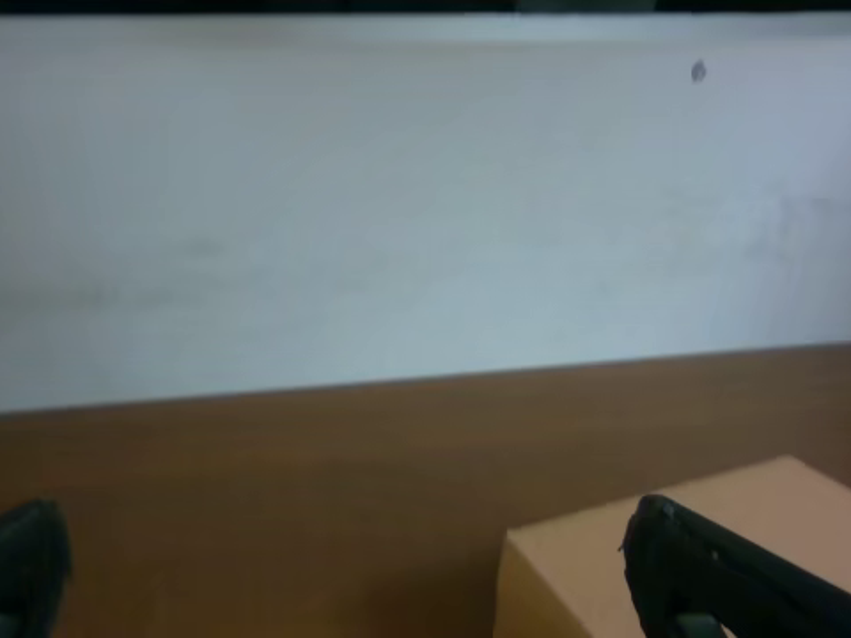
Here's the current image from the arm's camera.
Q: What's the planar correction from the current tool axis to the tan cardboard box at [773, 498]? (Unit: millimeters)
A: It's 232 millimeters right and 154 millimeters down in the gripper's frame.
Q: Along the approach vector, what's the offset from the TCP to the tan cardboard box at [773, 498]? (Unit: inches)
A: Estimated 6.6 inches.
